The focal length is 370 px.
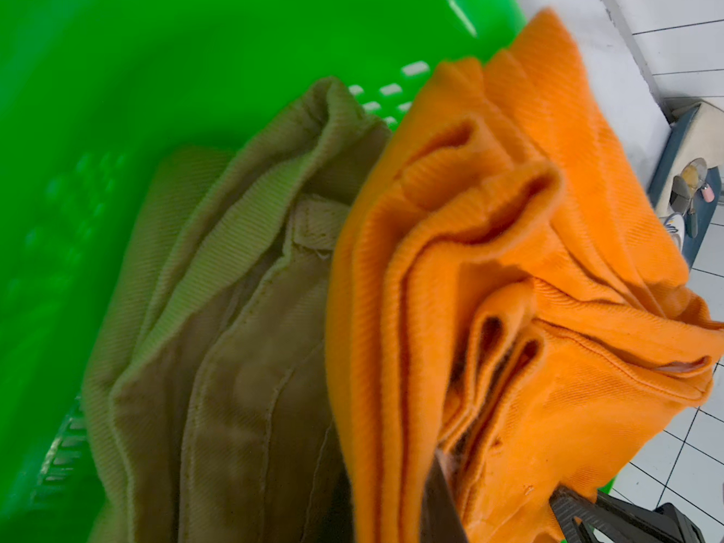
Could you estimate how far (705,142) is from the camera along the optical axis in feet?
1.394

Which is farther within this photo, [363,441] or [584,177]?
[584,177]

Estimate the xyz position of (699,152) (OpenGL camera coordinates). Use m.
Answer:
(0.412, 0.137, -0.429)

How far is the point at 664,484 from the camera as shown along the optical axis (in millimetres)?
661

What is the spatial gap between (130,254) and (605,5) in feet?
1.203

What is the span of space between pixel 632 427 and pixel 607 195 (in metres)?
0.165

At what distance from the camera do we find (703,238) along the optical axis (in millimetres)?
643

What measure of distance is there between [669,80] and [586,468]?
0.385 m

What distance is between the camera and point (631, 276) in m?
0.146

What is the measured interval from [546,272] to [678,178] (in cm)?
46.0

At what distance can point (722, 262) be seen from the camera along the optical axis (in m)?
0.622

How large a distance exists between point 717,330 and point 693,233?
51.0cm

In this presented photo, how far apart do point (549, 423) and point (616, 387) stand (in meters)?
0.037

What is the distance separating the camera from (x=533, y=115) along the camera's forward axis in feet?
0.246

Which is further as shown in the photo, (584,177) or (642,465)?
(642,465)

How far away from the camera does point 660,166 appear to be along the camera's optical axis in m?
0.415

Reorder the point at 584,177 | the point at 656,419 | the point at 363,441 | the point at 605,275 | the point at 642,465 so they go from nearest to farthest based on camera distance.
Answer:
the point at 363,441 < the point at 584,177 < the point at 605,275 < the point at 656,419 < the point at 642,465

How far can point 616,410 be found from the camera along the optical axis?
0.634 ft

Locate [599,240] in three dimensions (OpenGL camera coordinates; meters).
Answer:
(0.084, 0.010, -0.126)

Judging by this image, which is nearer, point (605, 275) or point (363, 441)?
point (363, 441)

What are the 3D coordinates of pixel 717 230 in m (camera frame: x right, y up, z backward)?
(0.632, 0.069, -0.629)

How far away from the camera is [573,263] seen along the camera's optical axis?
12.1cm

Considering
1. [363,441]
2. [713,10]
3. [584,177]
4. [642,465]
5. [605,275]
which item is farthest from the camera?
[642,465]
